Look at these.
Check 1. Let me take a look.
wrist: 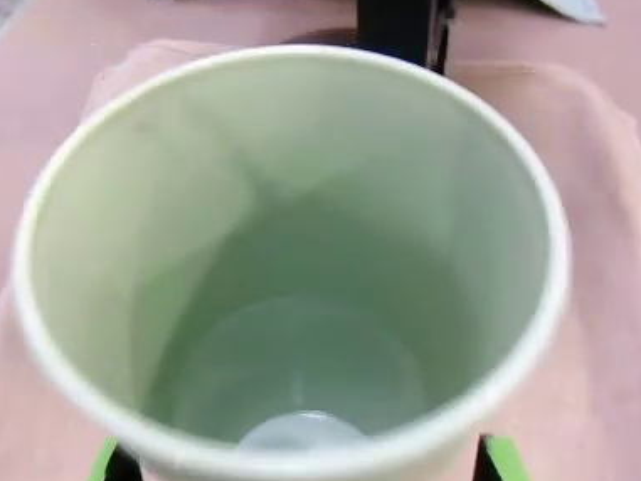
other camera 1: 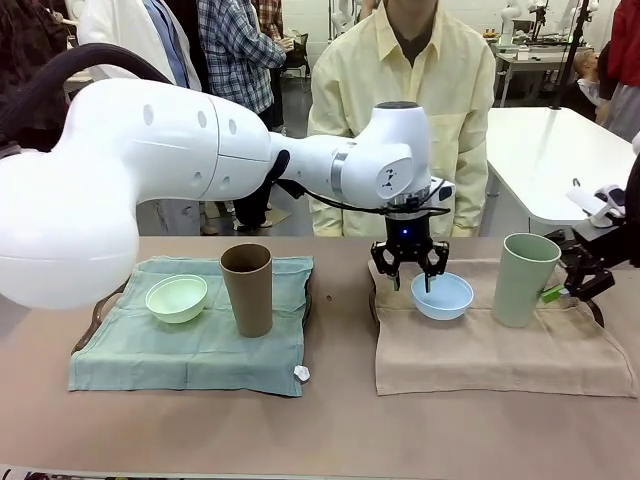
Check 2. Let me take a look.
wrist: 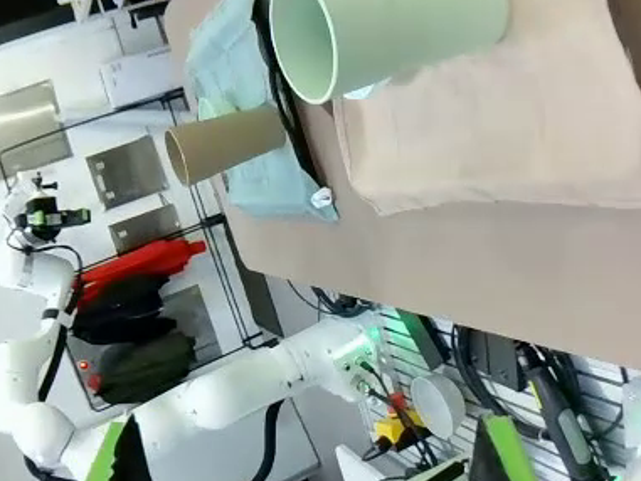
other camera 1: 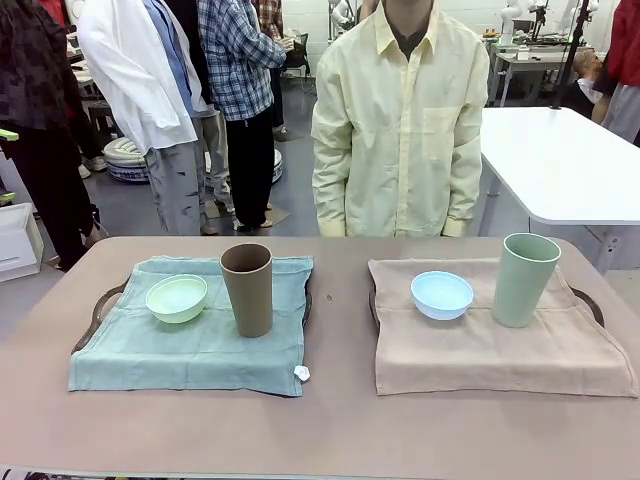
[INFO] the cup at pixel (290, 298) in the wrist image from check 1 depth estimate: 6.5 in
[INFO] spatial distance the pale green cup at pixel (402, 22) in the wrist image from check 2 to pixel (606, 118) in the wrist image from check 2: 5.8 in
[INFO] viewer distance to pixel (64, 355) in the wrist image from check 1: 3.3 in
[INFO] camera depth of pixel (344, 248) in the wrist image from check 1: 6.0 in
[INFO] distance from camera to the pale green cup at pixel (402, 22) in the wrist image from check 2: 14.6 in
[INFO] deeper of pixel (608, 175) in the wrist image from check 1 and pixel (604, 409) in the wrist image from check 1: Pixel (608, 175) in the wrist image from check 1
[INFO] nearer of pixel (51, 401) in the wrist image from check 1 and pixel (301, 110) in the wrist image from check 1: Pixel (301, 110) in the wrist image from check 1
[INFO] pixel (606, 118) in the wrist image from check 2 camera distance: 14.4 in
